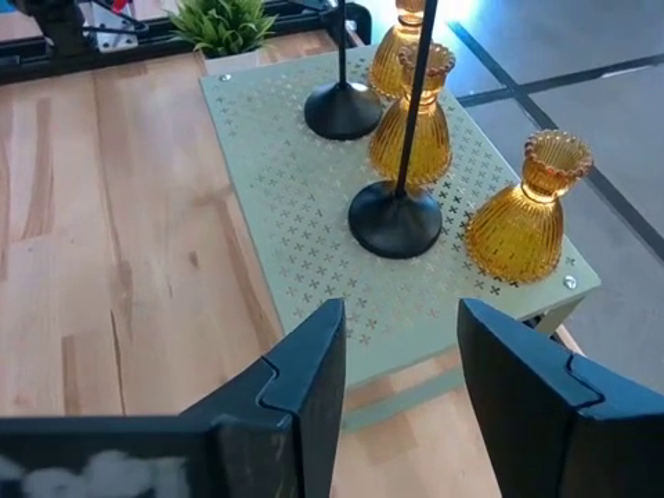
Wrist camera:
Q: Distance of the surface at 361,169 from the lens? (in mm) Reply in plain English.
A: The camera sees the surface at 361,169 at a depth of 365 millimetres.
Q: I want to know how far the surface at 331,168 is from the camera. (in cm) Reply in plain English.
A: The surface at 331,168 lies at roughly 36.6 centimetres from the camera.
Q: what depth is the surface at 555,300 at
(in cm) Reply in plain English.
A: The surface at 555,300 has a depth from the camera of 29.5 centimetres.
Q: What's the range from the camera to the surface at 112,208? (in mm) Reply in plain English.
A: The camera is separated from the surface at 112,208 by 519 millimetres.
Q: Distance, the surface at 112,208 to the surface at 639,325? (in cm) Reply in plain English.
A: A straight line from the surface at 112,208 to the surface at 639,325 would be 148.9 centimetres long.
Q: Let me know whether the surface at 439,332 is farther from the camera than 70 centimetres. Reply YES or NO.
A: NO
